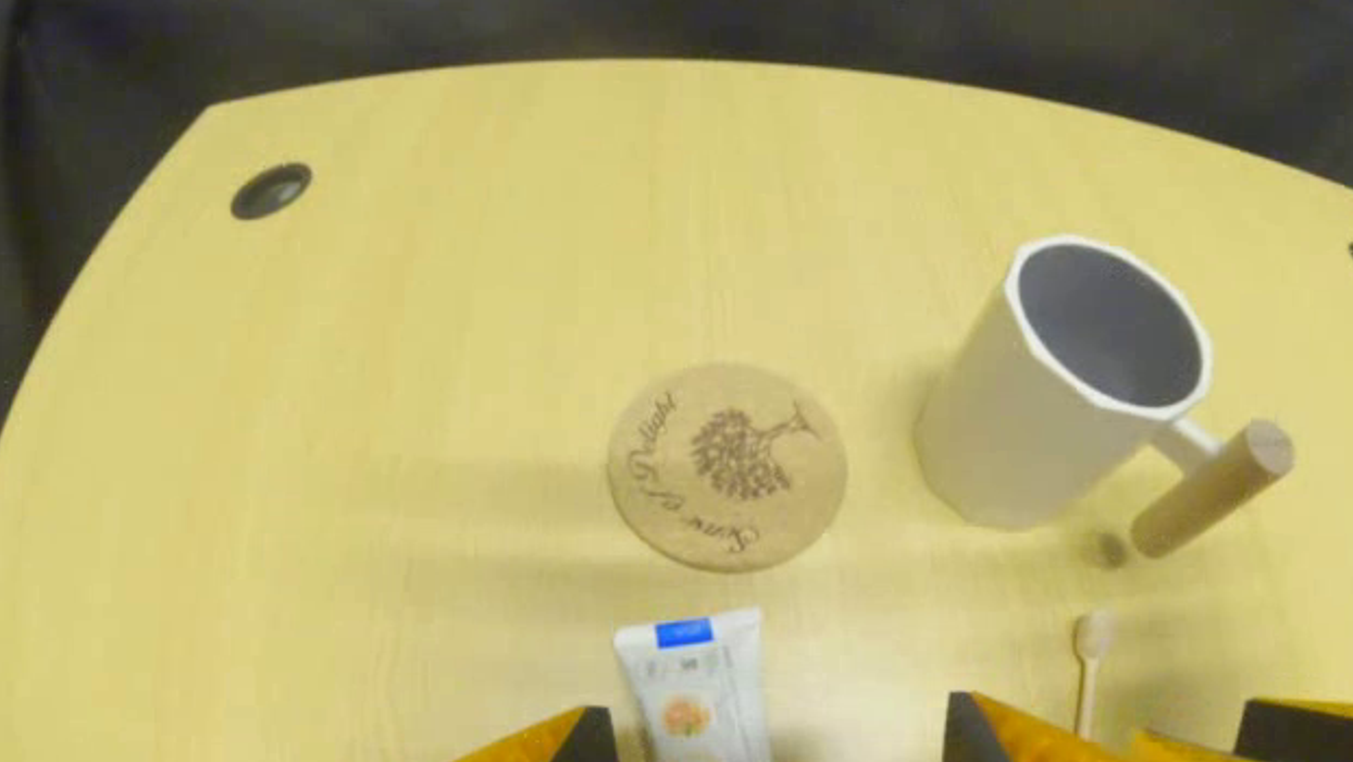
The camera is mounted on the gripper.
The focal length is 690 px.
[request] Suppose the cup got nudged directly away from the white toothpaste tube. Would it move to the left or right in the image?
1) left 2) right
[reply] 2
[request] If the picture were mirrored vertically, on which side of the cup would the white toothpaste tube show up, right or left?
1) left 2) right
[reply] 1
